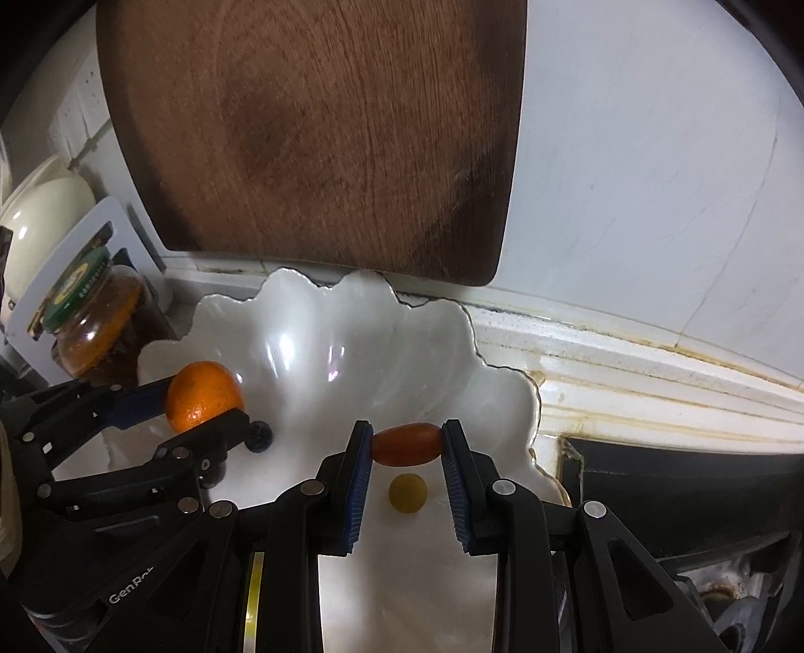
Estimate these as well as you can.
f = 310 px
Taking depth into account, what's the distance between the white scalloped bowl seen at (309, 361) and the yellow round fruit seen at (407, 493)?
Roughly 11.6 cm.
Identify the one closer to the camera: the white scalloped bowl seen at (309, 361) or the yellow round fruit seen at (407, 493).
The nearer one is the yellow round fruit.
